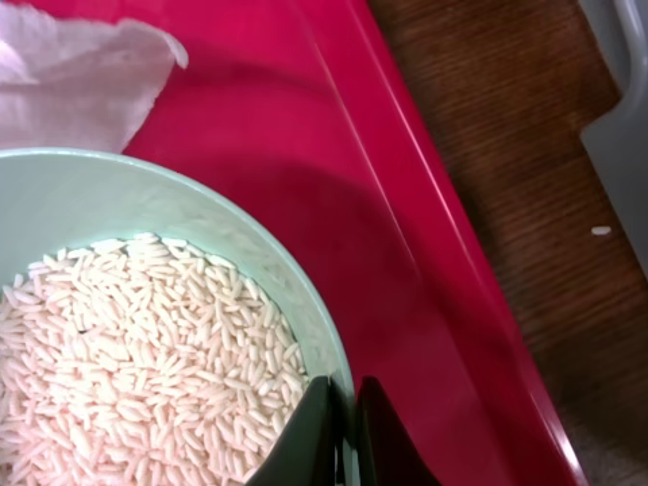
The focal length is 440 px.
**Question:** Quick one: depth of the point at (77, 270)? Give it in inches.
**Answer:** 4.4 inches.

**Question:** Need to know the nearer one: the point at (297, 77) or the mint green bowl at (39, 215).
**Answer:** The mint green bowl at (39, 215).

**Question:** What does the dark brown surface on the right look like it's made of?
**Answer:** Wood, or something wood-like

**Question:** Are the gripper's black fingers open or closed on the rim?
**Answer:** Nearly closed, around the rim

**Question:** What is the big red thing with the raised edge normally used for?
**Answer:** Carrying or holding items, as a tray

